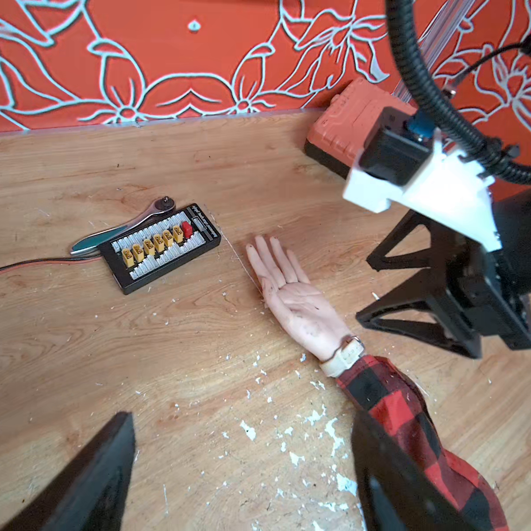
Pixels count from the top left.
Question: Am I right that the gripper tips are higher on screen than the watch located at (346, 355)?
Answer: No.

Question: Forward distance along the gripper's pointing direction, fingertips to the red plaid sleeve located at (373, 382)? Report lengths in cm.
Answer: 16 centimetres from the fingertips.

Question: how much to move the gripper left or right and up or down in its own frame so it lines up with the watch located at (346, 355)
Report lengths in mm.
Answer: Move 117 millimetres right and 151 millimetres down.

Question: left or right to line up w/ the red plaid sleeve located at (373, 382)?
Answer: Should be right.

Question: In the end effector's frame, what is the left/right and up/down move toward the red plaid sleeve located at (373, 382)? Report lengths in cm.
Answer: Move 14 centimetres right and 16 centimetres down.

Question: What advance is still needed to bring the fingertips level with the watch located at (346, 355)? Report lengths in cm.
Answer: That'd be 19 centimetres.

